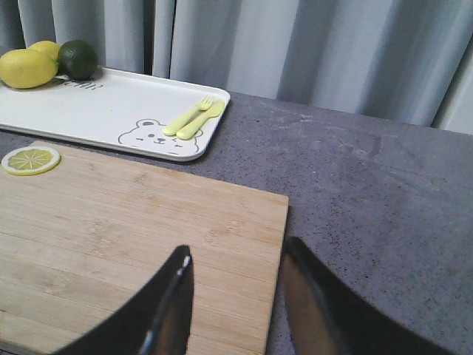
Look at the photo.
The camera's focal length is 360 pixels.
**Question:** In order to align with the cutting board located at <91, 225>, should the arm translate left or right? Tell me briefly.
**Answer:** The cutting board located at <91, 225>? left.

**Question:** How much reach is still needed along the approach axis to get level with the cutting board located at <91, 225>? A rough figure will do. Tell me briefly.
**Answer:** About 0.21m along the axis.

